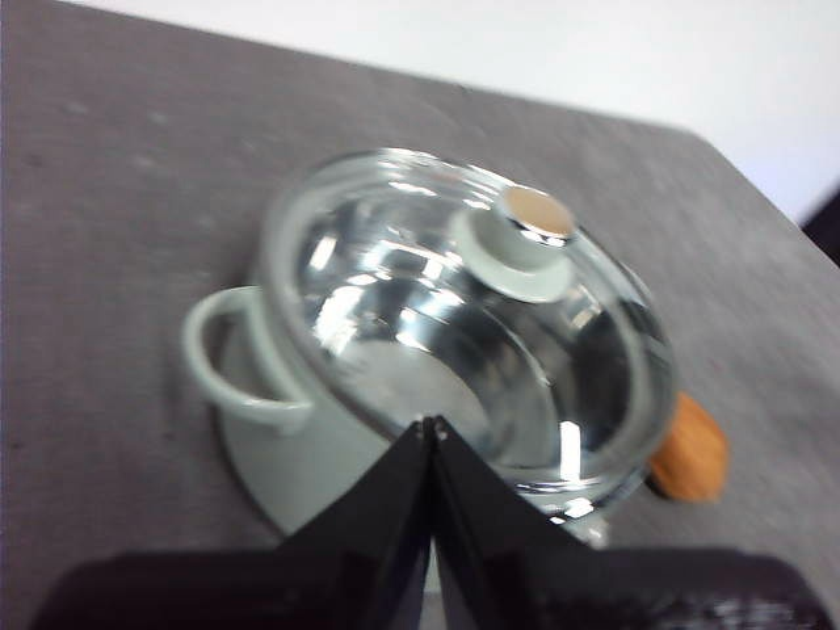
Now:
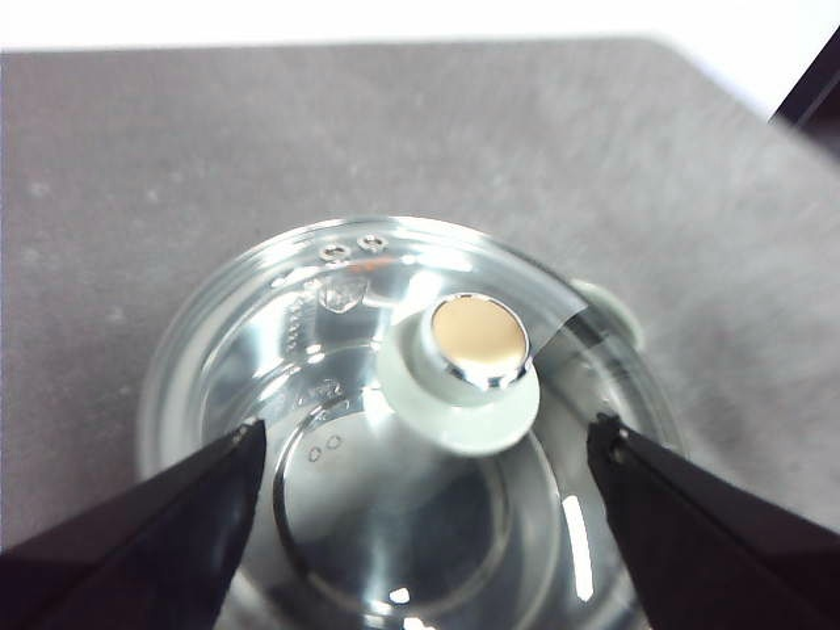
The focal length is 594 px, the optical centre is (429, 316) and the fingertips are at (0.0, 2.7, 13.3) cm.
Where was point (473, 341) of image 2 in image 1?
[532, 217]
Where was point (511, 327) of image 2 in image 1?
[561, 218]
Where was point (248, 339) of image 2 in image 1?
[349, 218]
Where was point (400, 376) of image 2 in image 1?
[469, 241]
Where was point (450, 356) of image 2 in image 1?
[515, 217]
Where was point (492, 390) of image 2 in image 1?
[542, 243]
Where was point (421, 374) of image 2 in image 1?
[487, 238]
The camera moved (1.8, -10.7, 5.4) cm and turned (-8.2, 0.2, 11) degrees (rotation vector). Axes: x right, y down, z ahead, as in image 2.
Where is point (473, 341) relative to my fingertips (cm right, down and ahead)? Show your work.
Match in image 1: (532, 217)
Lens distortion: small
Corrected for the turn = (532, 217) rotated by (8.2, -0.2, -11) degrees = (504, 109)
Shift in y = 109 − 341 = -232 px
Pixels from centre = 109 − 316 = -207 px
Depth = (focal length × move down − pixels from centre × move ahead) ÷ shift = (594 × (-10.7) − (-207) × 5.4) ÷ (-232) = (-6355.8 − (-1117.8)) ÷ (-232) = -5238 ÷ (-232) = 22.6 cm
Right of the camera = (x − centre x) × depth ÷ focal length = (473 − 429) × 22.6 ÷ 594 = 1.7 cm
Down from the camera = (y − centre y) × depth ÷ focal length = (341 − 316) × 22.6 ÷ 594 = 1.0 cm
From the fingertips = (right, down, depth) − fingertips = (1.7, 1.0, 22.6) − (0.0, 2.7, 13.3) = (1.7, -1.7, 9.3) cm
Would the fingertips close on that exact spot? no
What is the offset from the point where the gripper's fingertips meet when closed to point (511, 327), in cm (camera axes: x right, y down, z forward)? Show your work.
Match in image 1: (561, 218)
Lens distortion: small
Corrected for the turn = (561, 218) rotated by (8.2, -0.2, -11) degrees = (534, 104)
Shift in y = 104 − 327 = -223 px
Pixels from centre = 104 − 316 = -212 px
Depth = (focal length × move down − pixels from centre × move ahead) ÷ shift = (594 × (-10.7) − (-212) × 5.4) ÷ (-223) = (-6355.8 − (-1144.8)) ÷ (-223) = -5211 ÷ (-223) = 23.4 cm
Right of the camera = (x − centre x) × depth ÷ focal length = (511 − 429) × 23.4 ÷ 594 = 3.2 cm
Down from the camera = (y − centre y) × depth ÷ focal length = (327 − 316) × 23.4 ÷ 594 = 0.4 cm
From the fingertips = (right, down, depth) − fingertips = (3.2, 0.4, 23.4) − (0.0, 2.7, 13.3) = (3.2, -2.3, 10.1) cm
Would the fingertips close on that exact spot? no
